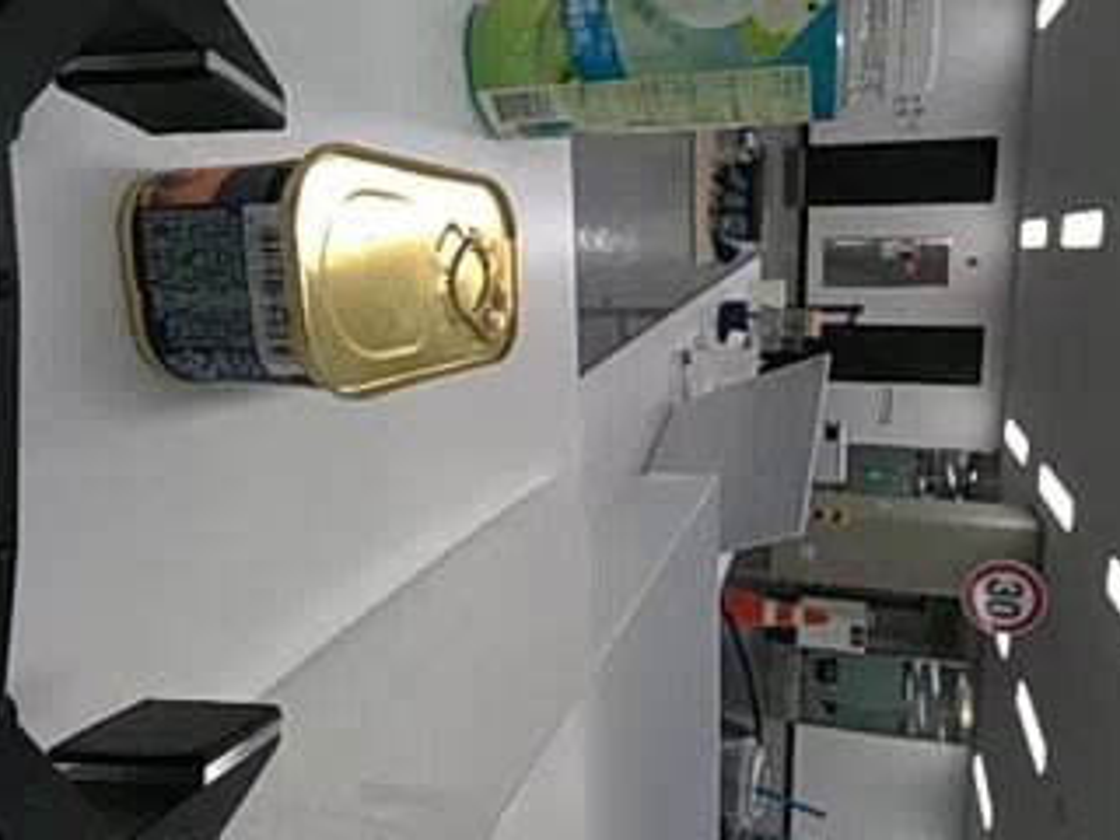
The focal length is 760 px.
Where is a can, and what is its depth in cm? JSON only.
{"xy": [323, 271], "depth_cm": 16.0}
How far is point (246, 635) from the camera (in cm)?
20.7
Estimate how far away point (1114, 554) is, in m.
5.378
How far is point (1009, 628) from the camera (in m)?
4.469
